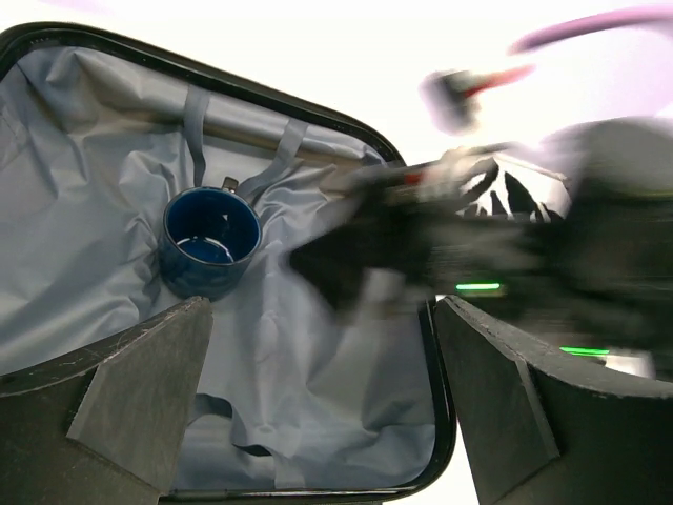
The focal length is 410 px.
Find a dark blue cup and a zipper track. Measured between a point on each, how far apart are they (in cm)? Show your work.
Dark blue cup: pixel (211, 237), depth ≈ 44.4 cm
Zipper track: pixel (22, 39), depth ≈ 36.8 cm
Offset in the image plane ≈ 22.9 cm
Depth offset = 44.4 - 36.8 = 7.6 cm
Distance = sqrt(offset in the image plane^2 + depth offset^2) = sqrt(22.9^2 + 7.6^2) = 24.1 cm
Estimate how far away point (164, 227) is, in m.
0.358
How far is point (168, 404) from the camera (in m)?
0.115
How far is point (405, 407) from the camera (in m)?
0.380
